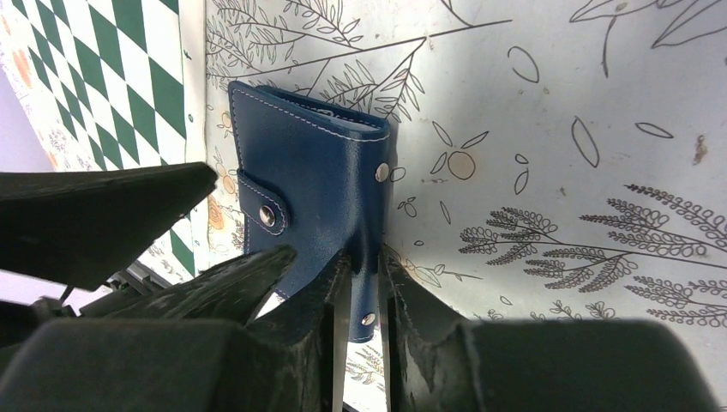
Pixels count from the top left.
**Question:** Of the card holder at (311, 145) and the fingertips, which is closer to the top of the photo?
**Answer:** the card holder at (311, 145)

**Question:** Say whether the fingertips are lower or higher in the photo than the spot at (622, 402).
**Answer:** higher

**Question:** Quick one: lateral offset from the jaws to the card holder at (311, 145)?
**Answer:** 19 mm to the left

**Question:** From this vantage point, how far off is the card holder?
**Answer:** 134 mm

